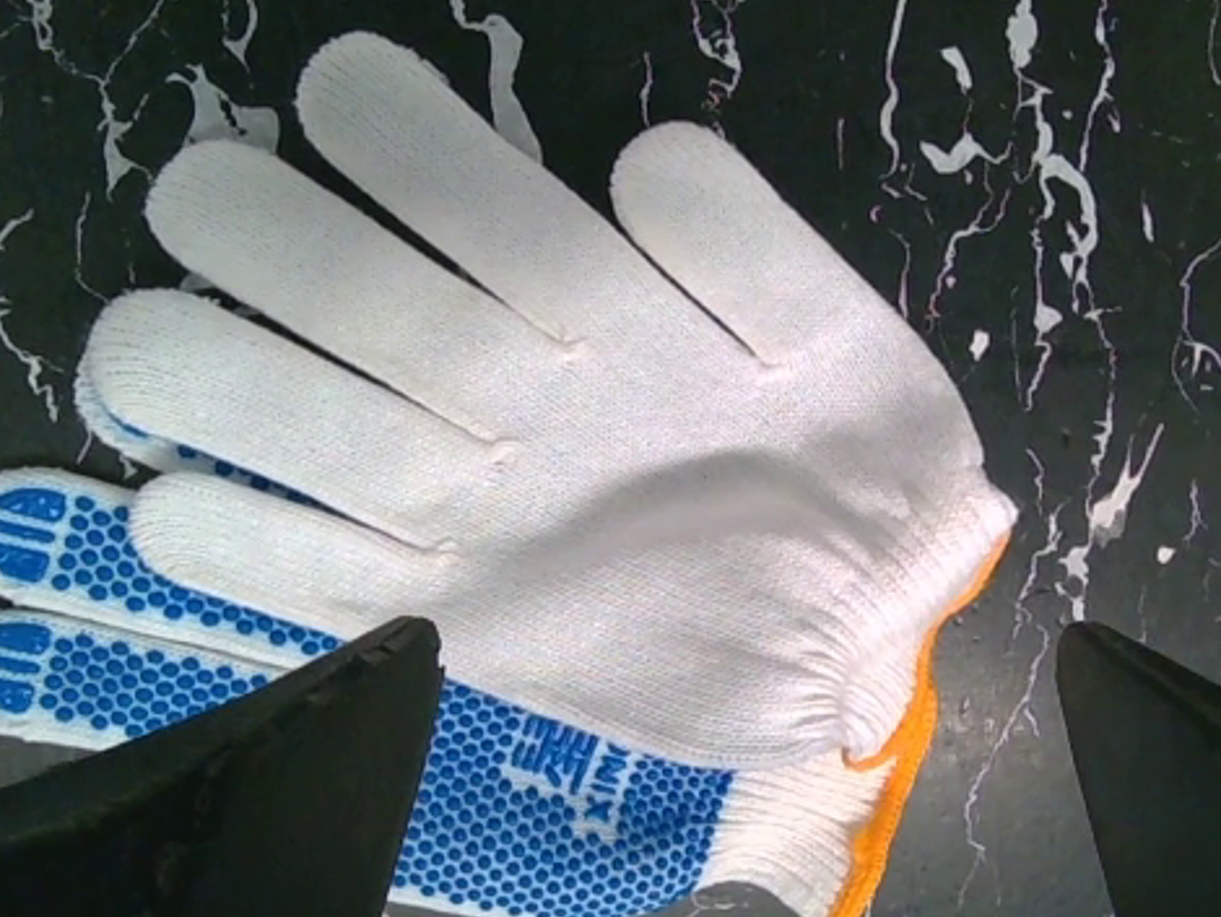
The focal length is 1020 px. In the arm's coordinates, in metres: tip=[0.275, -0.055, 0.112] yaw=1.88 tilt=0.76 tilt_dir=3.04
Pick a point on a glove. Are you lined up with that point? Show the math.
Glove: at (687, 507)
Where the gripper would land if lowered straight down: (626, 540)
Offset right in the picture ≈ 0.015 m
Offset up in the picture ≈ 0.005 m
Picture right, in the arm's axes = (cos(yaw), sin(yaw)) = (cos(1.88), sin(1.88)) = (-0.304, 0.953)
Picture up, in the arm's axes = (-sin(yaw), cos(yaw)) = (-0.953, -0.304)
Move = offset right * picture right + offset up * picture up = 0.015 * (-0.304, 0.953) + 0.005 * (-0.953, -0.304) = (-0.009, 0.013) m
New position = tip + move = (0.275, -0.055) + (-0.009, 0.013) = (0.266, -0.042) m
Length of the move = sqrt((-0.009)^2 + 0.013^2) = 0.016 m
Lined up (within 0.02 m)? 0.016 < 0.02, so yes
